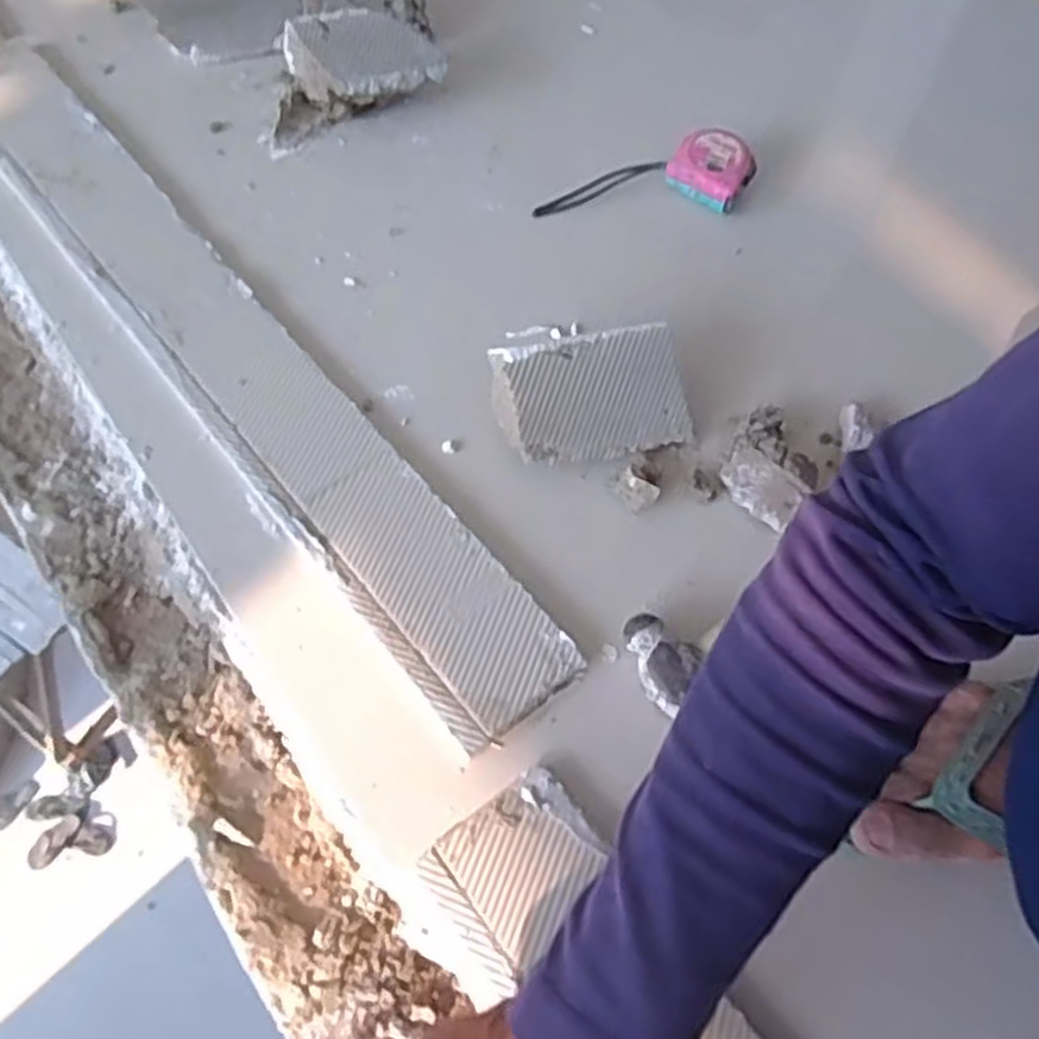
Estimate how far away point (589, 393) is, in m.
0.600
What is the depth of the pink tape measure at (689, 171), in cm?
75.5
